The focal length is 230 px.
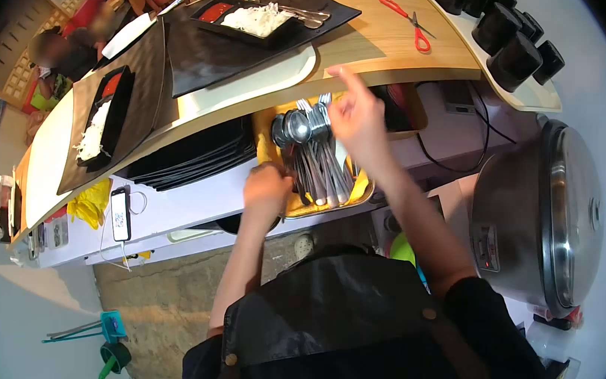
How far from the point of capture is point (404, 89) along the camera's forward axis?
45.8 cm

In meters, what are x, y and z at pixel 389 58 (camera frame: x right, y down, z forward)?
(0.121, -0.188, 0.269)

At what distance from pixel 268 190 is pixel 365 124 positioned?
0.540 ft

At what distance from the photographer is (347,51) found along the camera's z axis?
0.909 ft

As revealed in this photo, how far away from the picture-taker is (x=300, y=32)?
249mm

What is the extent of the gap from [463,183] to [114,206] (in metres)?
0.919

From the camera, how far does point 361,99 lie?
0.244 metres

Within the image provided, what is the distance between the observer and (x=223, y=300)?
1.004ft

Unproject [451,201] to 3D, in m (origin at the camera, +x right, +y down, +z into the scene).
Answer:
(0.369, 0.021, 0.483)

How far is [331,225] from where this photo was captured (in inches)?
52.12

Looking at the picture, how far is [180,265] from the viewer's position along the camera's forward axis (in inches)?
53.39

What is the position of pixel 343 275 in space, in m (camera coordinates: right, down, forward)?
(0.047, 0.097, 0.244)

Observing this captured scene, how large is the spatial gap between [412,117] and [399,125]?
0.036m

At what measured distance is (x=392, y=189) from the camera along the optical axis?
265 mm

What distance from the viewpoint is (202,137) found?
0.499 meters
